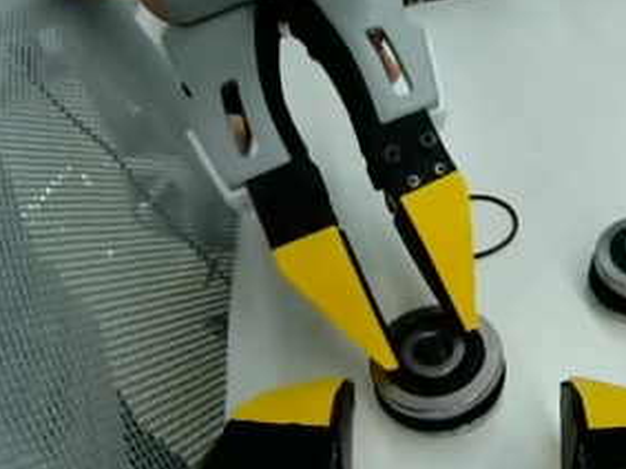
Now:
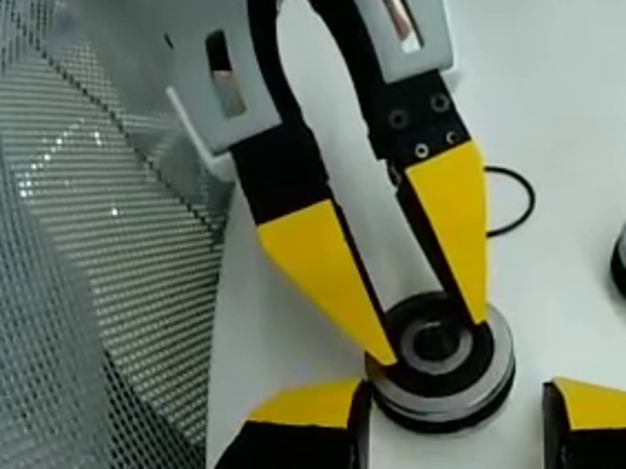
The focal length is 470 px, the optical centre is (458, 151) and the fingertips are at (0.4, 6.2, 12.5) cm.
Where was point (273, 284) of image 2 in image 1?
[285, 303]
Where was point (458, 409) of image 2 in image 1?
[453, 407]
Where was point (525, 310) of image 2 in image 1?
[511, 319]
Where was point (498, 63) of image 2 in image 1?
[481, 93]
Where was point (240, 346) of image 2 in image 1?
[253, 363]
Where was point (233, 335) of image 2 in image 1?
[246, 356]
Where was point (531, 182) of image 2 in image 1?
[514, 206]
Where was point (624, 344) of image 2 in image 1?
[605, 346]
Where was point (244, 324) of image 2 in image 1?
[256, 344]
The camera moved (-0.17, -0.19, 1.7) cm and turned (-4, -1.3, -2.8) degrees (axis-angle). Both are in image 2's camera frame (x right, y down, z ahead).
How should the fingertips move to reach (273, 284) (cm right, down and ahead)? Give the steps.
Same point in image 1: (285, 303)
Lens distortion: too large to triangulate
Depth ~ 16.6 cm
Right of the camera ~ -7.1 cm
Down from the camera ~ 5.1 cm
From the fingertips = (right, down, depth) - fingertips = (-7.1, 5.1, 16.6) - (0.4, 6.2, 12.5) = (-7.5, -1.1, 4.1) cm
Between the fingers? no
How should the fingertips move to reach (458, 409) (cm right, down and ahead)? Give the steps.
Same point in image 1: (453, 407)
Lens distortion: large, but it has little effect on this depth
With the camera's turn undone = (453, 407) rotated by (4, 1.3, 2.8) degrees = (452, 366)
Disparity in y = 366 - 409 = -43 px
Pixels from centre = 366 - 151 = 215 px
Depth = (focal length * move down - pixels from centre * move ahead) / disparity = (470 * (-0.19) - 215 * 1.7) / (-43) = (-89.3 - 365.5) / (-43) = -454.8 / (-43) = 10.6 cm
Right of the camera ~ 0.0 cm
Down from the camera ~ 6.5 cm
From the fingertips = (right, down, depth) - fingertips = (0.0, 6.5, 10.6) - (0.4, 6.2, 12.5) = (-0.4, 0.3, -1.9) cm
Between the fingers? yes
